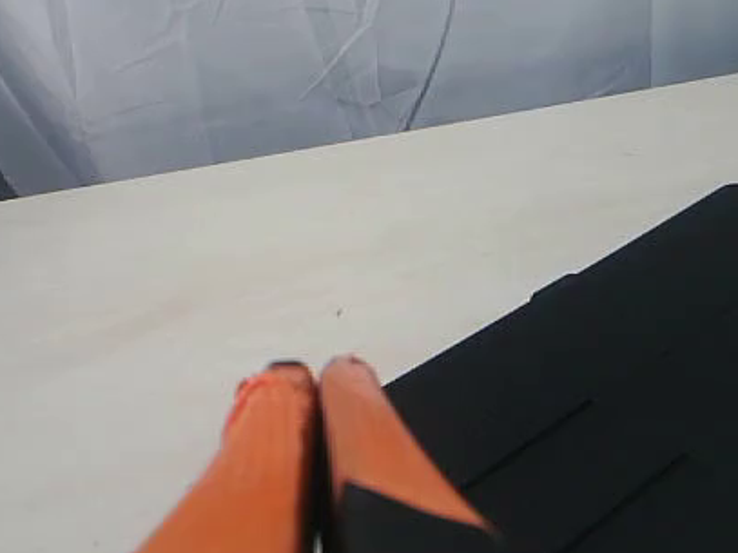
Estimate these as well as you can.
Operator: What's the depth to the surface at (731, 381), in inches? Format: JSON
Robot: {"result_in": 15.4}
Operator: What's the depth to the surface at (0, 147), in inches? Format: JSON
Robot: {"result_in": 28.3}
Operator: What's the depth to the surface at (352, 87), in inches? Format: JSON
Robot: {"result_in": 28.8}
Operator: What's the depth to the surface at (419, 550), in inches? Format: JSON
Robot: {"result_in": 2.9}
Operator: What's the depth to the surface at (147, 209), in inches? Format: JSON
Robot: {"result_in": 24.9}
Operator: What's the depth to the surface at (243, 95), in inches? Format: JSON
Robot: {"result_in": 28.2}
